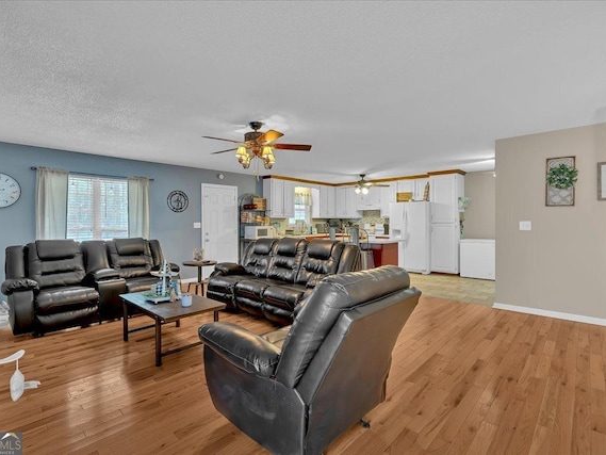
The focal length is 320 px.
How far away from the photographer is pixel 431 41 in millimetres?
2168

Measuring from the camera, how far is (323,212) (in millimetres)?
9425

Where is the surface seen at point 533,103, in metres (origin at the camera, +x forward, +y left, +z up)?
(3.35, -2.35, 1.26)

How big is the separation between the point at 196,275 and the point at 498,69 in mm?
6119

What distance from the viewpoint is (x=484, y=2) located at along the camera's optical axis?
1.81 m

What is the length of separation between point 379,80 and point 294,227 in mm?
6374

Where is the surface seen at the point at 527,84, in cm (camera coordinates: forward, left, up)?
(289, -198, 126)

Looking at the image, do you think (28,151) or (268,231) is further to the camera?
(268,231)

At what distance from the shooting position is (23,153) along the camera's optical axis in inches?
186

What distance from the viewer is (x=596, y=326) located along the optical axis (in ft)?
12.8

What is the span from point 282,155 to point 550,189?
390 cm

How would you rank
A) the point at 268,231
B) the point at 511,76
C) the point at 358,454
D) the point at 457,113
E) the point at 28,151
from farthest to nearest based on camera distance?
1. the point at 268,231
2. the point at 28,151
3. the point at 457,113
4. the point at 511,76
5. the point at 358,454

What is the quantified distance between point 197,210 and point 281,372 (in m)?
5.89

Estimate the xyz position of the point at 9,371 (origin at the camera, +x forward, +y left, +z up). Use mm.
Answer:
(2624, 2458, -1202)

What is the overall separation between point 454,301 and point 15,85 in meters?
5.94

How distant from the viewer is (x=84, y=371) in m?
2.65

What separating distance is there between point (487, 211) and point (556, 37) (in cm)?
593

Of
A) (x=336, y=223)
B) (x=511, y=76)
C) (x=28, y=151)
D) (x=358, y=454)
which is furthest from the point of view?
(x=336, y=223)

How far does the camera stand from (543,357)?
3031 millimetres

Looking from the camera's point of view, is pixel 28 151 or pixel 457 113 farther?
pixel 28 151

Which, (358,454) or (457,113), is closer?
(358,454)

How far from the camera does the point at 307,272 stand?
414cm

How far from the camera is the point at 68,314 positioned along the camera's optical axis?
142 inches
